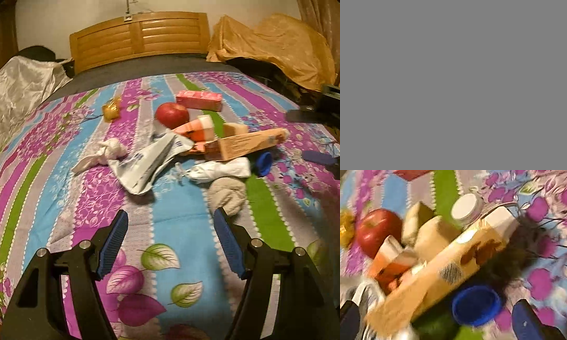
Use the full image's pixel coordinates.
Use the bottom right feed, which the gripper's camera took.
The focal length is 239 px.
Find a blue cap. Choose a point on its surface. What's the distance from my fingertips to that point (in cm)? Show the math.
Where the fingertips would meet: at (438, 304), depth ~ 12.9 cm
Blue cap: at (477, 305), depth ~ 19.0 cm
Ahead = object depth - fingertip depth = 19.0 - 12.9 = 6.1 cm
Right of the fingertips ~ 3.3 cm
Down from the fingertips ~ 1.8 cm
Straight-line distance = sqrt(ahead**2 + right**2 + down**2) = sqrt(6.1**2 + 3.3**2 + 1.8**2) = 7.2 cm
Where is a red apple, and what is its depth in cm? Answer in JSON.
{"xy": [376, 232], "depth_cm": 32.8}
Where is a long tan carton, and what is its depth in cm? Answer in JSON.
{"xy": [440, 274], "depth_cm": 16.7}
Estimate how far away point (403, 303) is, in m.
0.181
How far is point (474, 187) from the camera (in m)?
0.287
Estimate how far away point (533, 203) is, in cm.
21.0
